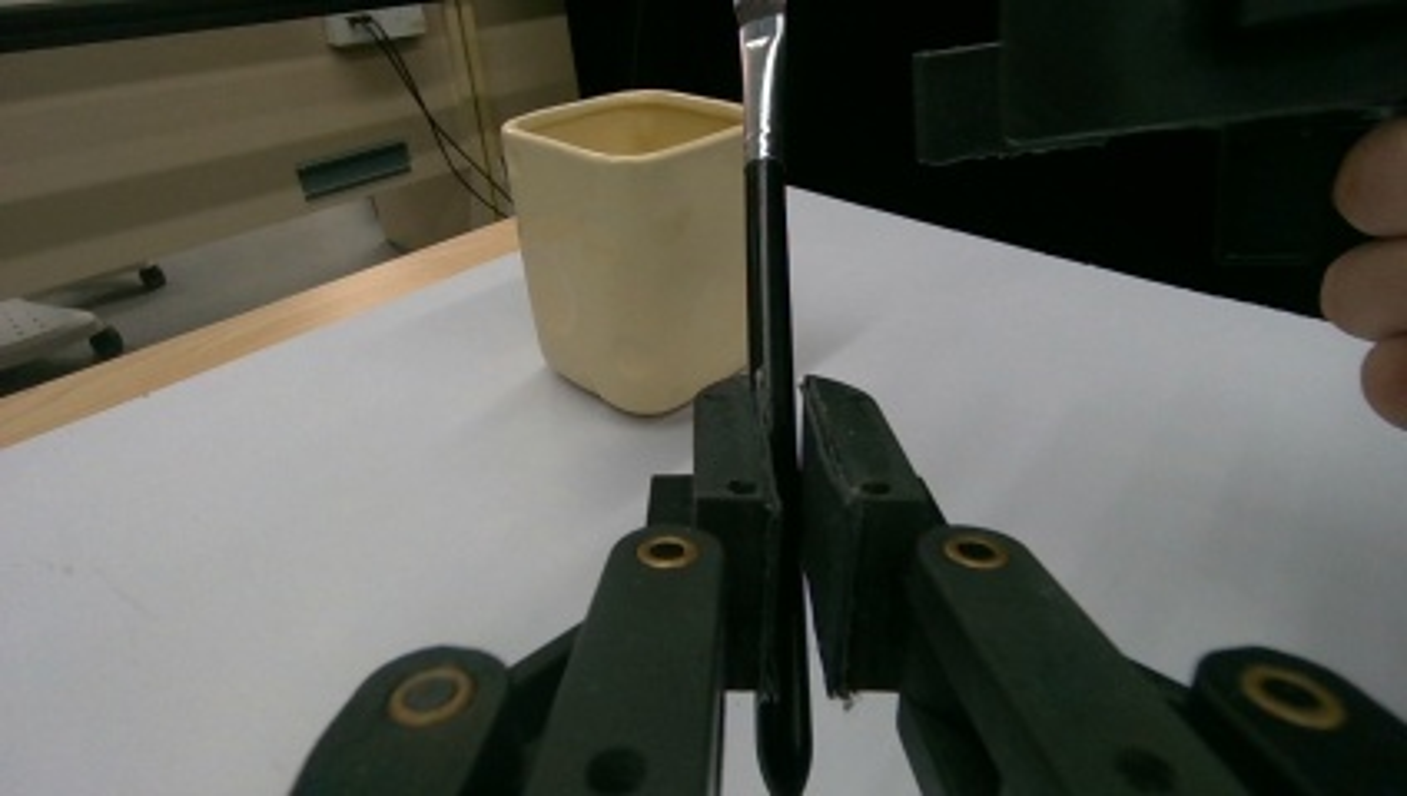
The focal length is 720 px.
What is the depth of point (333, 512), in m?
0.257
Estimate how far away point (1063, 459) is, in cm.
27.1
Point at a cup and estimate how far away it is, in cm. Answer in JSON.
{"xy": [665, 217], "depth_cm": 24.2}
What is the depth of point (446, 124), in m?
1.399
